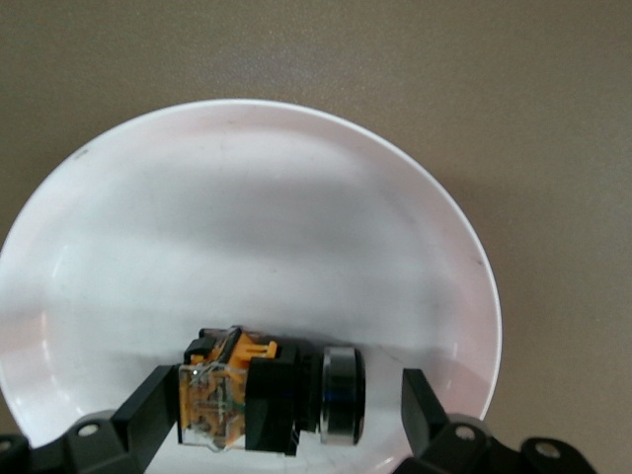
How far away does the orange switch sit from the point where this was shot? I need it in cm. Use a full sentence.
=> The orange switch appears at a camera distance of 13.2 cm.
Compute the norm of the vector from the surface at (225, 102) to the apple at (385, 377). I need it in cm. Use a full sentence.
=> This photo doesn't show any apple.
